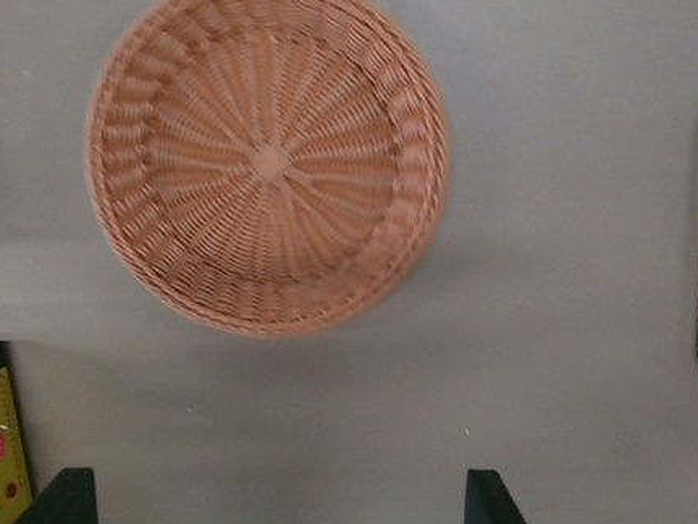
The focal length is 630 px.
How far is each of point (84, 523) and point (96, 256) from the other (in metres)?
0.484

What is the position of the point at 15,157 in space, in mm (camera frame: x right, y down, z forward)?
(-306, -96, 567)

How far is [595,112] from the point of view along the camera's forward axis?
546mm

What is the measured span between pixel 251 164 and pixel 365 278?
143 mm

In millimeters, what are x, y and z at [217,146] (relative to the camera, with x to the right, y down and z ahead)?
(-116, -102, 553)

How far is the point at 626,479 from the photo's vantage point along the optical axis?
0.624 metres

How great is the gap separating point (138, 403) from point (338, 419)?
202mm

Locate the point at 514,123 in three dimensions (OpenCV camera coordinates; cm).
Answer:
(14.3, -12.0, 55.1)

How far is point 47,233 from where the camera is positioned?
582mm

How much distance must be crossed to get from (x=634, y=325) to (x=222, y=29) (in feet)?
1.486

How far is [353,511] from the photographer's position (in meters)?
0.640

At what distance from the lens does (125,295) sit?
23.36 inches

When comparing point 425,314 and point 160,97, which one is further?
point 425,314

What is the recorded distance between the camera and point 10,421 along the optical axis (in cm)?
60.1

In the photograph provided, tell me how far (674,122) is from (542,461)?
339 millimetres

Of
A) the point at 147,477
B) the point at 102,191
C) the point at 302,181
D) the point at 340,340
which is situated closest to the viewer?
the point at 102,191

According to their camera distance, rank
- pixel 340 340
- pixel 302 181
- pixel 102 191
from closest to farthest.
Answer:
pixel 102 191, pixel 302 181, pixel 340 340

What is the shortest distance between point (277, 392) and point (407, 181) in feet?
0.792

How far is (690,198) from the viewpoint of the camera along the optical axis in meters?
0.560

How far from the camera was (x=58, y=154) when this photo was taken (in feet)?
1.854

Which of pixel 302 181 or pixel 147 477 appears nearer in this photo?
pixel 302 181

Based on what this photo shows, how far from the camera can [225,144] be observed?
0.552m

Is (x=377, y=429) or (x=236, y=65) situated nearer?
(x=236, y=65)
